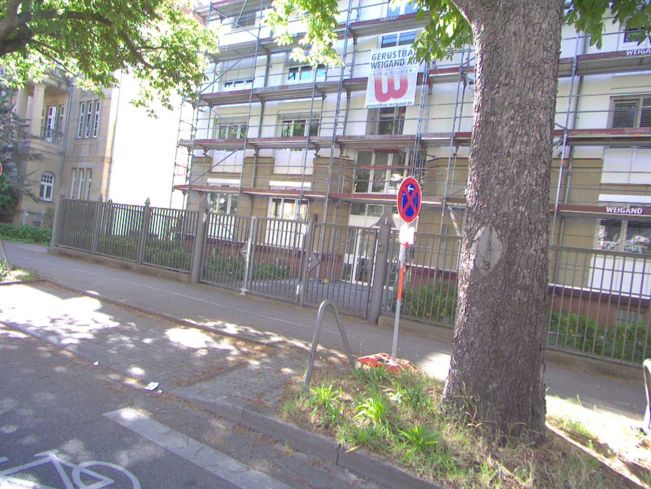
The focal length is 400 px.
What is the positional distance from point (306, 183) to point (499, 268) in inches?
543

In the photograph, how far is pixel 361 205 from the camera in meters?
17.1

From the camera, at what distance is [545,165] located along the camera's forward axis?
319 centimetres

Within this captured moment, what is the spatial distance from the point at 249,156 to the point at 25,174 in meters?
15.8

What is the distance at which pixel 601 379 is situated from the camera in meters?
6.19

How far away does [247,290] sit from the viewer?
401 inches

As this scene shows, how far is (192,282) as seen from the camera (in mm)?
11097

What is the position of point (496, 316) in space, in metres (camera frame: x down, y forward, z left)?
(0.56, 3.19, -1.37)

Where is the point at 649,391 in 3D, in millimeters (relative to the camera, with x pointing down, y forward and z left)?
(2072, 5814, -4754)

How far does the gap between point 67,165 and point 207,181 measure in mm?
12499

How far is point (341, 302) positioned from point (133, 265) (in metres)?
6.58

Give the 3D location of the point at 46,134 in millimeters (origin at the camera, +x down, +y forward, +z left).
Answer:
(-7195, 27592, 18981)

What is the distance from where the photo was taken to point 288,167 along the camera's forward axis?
680 inches

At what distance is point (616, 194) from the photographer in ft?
37.4

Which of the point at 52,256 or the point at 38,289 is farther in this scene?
the point at 52,256

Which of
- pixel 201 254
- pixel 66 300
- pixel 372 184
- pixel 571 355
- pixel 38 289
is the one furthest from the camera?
pixel 372 184

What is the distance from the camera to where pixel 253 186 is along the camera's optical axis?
17709mm

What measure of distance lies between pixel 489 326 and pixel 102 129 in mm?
26294

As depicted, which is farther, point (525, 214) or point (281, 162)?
point (281, 162)

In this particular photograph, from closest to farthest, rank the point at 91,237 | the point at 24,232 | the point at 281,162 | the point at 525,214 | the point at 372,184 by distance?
the point at 525,214
the point at 91,237
the point at 372,184
the point at 281,162
the point at 24,232

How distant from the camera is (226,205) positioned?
20641 millimetres

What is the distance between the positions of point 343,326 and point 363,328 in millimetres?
398

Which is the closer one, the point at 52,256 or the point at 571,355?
the point at 571,355
